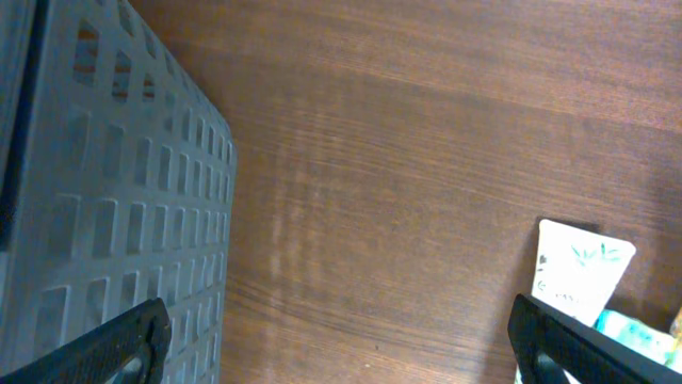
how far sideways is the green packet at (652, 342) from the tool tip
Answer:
right: 27.1 cm
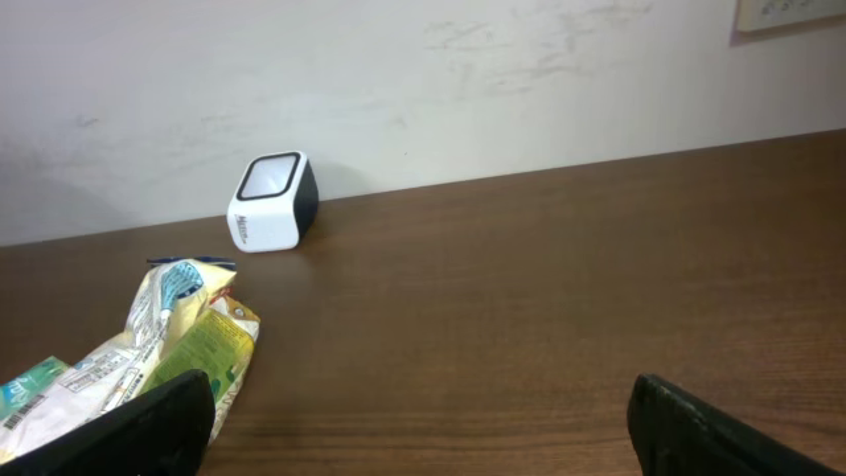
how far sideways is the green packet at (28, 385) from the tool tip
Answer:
left: 30.5 cm
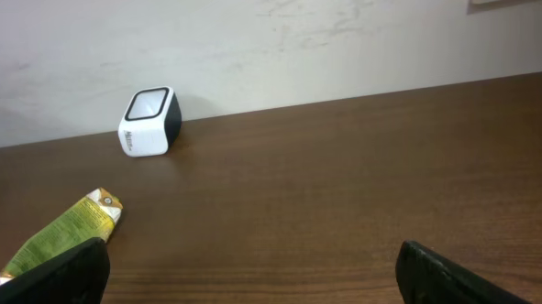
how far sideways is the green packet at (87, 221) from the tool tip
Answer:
left: 19.3 cm
